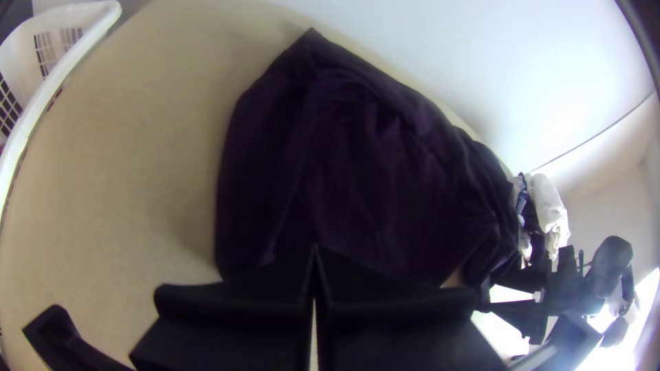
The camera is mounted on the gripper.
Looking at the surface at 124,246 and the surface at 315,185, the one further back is the surface at 315,185.
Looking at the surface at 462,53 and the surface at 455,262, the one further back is the surface at 462,53.
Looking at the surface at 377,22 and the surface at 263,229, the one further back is the surface at 377,22.
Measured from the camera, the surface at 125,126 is 159 millimeters away.
